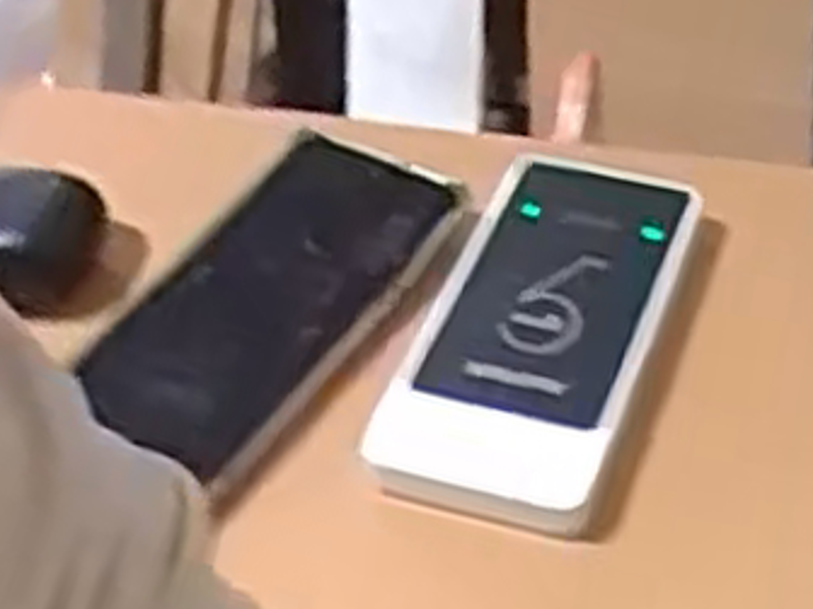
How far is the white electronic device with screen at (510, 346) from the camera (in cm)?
53.4
